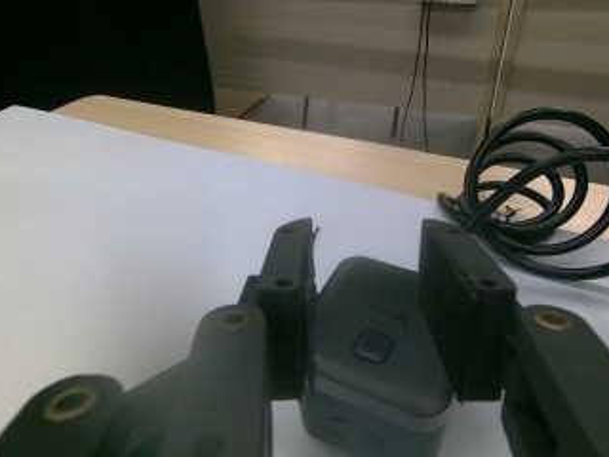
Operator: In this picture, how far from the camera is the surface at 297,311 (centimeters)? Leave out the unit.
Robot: 8.1
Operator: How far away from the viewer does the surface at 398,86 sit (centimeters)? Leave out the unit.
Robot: 139.7
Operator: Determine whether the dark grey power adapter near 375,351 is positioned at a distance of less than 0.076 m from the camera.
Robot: Nope
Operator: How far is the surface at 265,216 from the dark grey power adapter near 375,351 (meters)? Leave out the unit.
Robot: 0.181
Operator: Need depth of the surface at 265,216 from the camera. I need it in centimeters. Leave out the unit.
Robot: 30.9
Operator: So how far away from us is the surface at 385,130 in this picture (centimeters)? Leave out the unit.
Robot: 154.6
